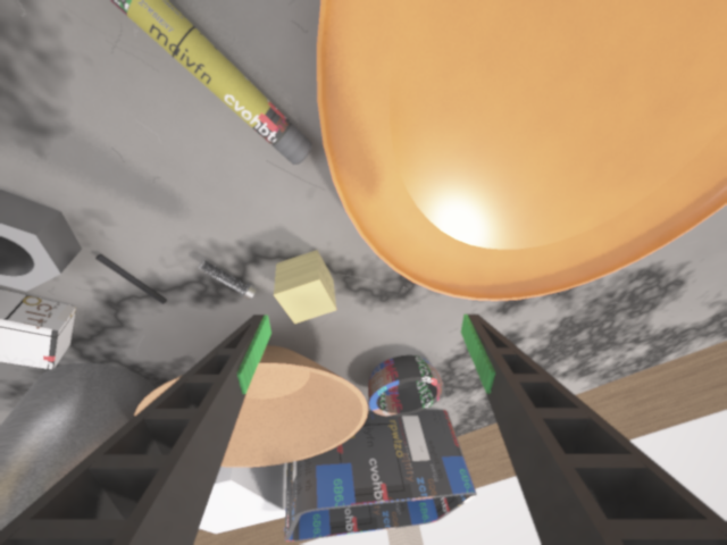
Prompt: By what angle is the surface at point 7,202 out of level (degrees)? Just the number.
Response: 90

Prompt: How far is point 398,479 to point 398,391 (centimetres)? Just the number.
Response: 6.5

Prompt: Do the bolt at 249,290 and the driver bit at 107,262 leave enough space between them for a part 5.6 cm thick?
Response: Nope.

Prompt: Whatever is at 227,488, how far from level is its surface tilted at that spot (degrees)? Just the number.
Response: 1

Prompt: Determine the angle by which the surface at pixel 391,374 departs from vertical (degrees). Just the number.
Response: 5

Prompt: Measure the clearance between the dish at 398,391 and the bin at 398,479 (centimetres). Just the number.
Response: 3.2

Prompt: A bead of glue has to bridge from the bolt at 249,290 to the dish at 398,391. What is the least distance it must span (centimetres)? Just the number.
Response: 10.9

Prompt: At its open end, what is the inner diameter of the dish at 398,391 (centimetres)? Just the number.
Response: 4.6

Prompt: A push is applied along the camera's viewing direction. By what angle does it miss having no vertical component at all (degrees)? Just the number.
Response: 48

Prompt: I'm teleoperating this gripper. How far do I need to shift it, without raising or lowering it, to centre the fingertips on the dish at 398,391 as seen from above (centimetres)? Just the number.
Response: 12.8

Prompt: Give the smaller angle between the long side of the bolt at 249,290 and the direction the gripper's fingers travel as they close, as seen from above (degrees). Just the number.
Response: 52

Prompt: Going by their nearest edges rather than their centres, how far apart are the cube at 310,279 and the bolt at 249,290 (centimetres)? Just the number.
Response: 1.5

